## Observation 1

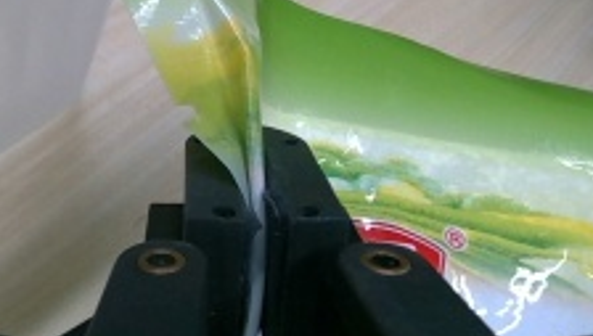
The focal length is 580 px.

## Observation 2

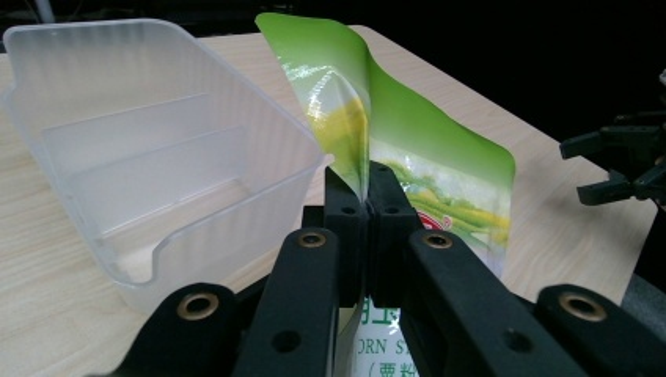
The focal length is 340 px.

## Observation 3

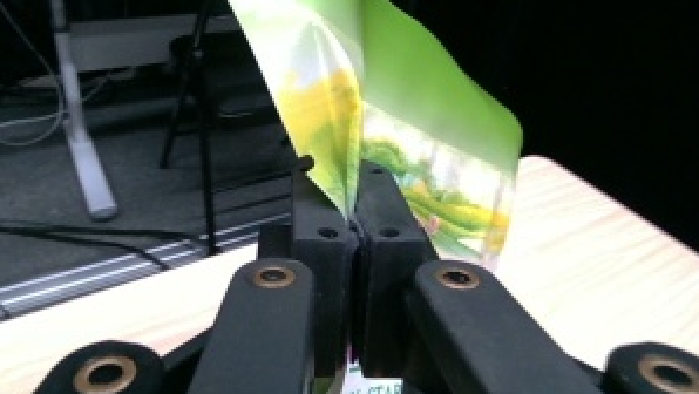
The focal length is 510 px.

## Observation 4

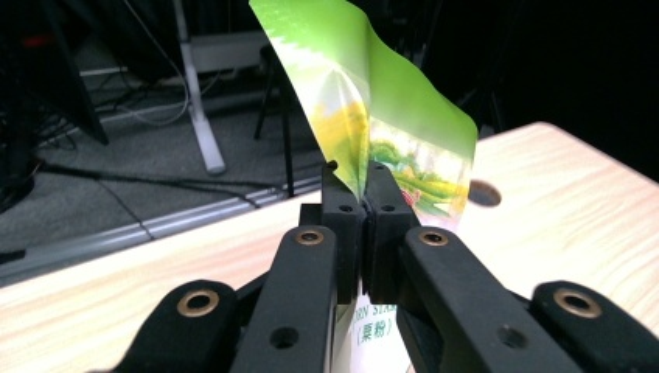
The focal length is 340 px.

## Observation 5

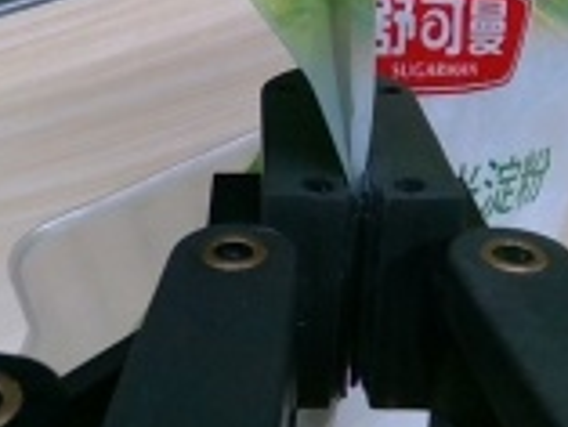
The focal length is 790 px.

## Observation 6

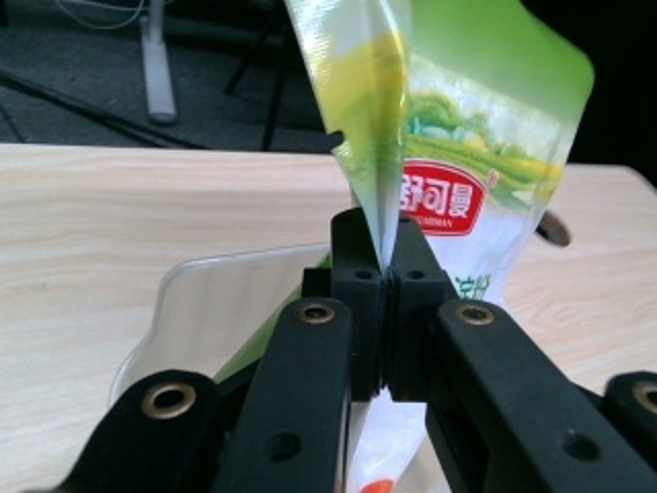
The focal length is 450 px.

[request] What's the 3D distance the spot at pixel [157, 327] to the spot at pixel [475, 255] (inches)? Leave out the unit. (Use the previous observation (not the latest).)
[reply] 1.3
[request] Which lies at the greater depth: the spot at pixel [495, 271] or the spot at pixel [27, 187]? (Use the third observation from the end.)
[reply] spot at pixel [27, 187]
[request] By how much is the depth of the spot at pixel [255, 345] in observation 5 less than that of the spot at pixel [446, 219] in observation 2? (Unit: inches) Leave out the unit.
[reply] 3.2
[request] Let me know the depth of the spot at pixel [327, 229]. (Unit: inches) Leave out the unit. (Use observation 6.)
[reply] 12.0
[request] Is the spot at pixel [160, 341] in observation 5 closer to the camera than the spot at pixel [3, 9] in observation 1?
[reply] Yes.
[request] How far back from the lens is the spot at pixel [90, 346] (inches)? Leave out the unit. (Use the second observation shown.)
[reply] 7.8
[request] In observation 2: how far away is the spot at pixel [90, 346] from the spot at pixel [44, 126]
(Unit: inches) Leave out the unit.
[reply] 8.3
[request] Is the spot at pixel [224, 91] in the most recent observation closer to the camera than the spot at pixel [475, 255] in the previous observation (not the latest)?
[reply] No.
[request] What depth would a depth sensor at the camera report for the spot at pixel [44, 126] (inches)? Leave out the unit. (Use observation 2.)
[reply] 11.8
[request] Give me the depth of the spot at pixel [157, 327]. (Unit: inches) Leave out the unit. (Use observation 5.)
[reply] 2.6
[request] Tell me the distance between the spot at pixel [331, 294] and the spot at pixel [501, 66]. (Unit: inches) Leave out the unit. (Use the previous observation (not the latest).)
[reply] 2.6
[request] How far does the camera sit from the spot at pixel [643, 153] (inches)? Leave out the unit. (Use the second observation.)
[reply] 13.8
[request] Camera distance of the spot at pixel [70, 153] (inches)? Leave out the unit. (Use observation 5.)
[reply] 11.3
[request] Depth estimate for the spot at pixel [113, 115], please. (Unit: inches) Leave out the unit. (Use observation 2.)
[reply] 9.9
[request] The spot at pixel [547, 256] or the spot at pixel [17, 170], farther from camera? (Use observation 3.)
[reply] spot at pixel [17, 170]
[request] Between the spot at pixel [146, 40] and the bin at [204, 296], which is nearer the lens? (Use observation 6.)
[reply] bin at [204, 296]
